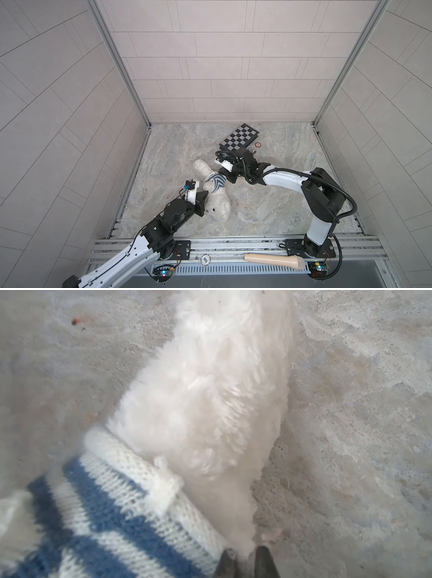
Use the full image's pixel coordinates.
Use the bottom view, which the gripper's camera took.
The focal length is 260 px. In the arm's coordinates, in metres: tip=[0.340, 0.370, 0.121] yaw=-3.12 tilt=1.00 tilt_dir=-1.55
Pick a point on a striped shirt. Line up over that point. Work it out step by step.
Striped shirt: at (106, 527)
Going straight down, the gripper lands at: (235, 572)
Gap right in the picture ≈ -0.044 m
Gap up in the picture ≈ 0.010 m
Picture right, in the arm's axes = (cos(yaw), sin(yaw)) = (cos(-3.12), sin(-3.12)) = (-1.000, -0.022)
Picture up, in the arm's axes = (-sin(yaw), cos(yaw)) = (0.022, -1.000)
Move = gap right × picture right + gap up × picture up = -0.044 × (-1.000, -0.022) + 0.010 × (0.022, -1.000) = (0.044, -0.009) m
Goal = tip + move = (0.340, 0.370) + (0.044, -0.009) = (0.384, 0.361) m
Distance to move = √(0.044² + (-0.009)²) = 0.045 m
Lined up already (within 0.02 m)? 0.045 ≥ 0.02, so no
